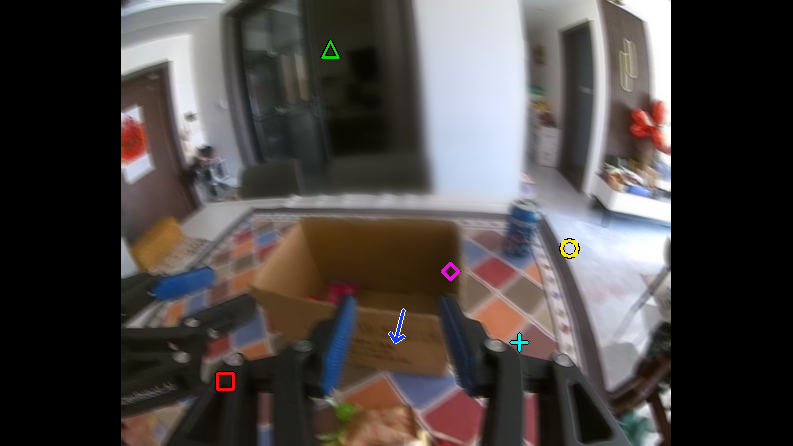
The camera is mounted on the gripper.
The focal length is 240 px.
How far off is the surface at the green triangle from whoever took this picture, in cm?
278.4
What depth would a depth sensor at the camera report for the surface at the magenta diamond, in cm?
33.2
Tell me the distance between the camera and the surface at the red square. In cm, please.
4.9
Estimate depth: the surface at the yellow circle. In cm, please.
145.2
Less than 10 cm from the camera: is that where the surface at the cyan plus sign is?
No.
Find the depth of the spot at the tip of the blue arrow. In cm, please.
21.1
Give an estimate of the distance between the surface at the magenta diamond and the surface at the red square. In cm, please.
31.4
